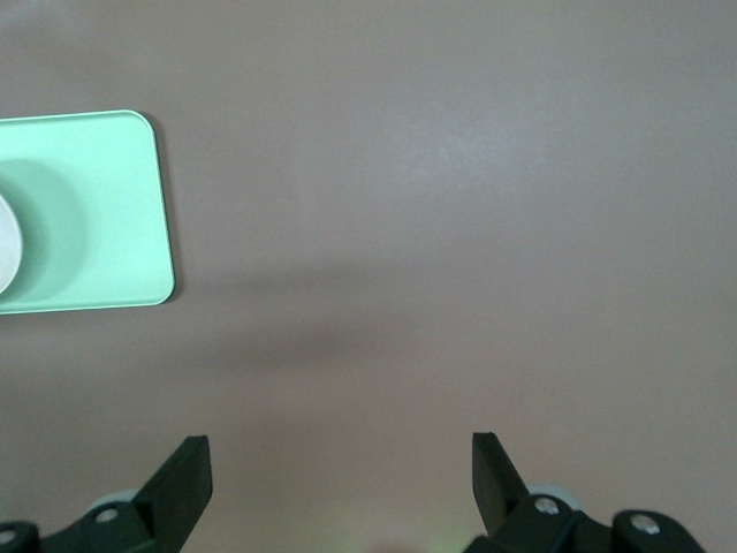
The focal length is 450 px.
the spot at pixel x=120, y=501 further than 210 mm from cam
nope

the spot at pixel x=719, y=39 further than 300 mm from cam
yep

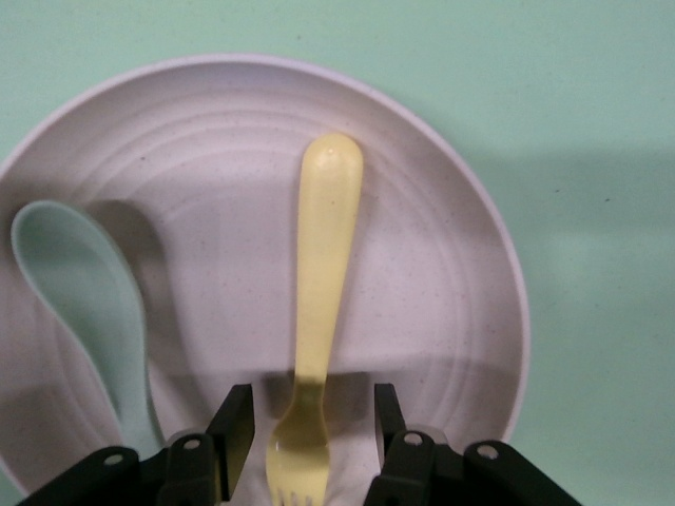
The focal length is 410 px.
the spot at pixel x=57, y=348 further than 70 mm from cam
yep

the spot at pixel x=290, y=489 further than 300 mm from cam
nope

